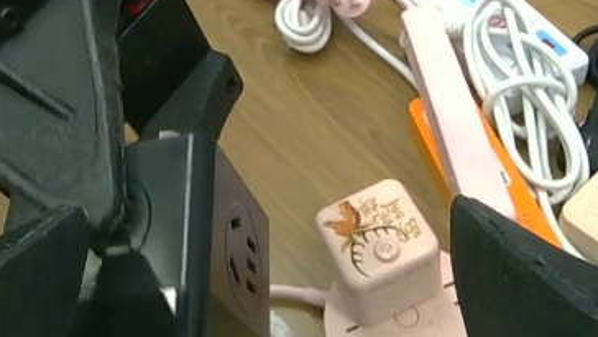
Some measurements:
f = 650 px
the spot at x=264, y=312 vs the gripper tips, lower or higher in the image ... lower
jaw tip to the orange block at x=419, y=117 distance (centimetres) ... 35.4
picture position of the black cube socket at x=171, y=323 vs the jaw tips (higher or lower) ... lower
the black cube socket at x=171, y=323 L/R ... left
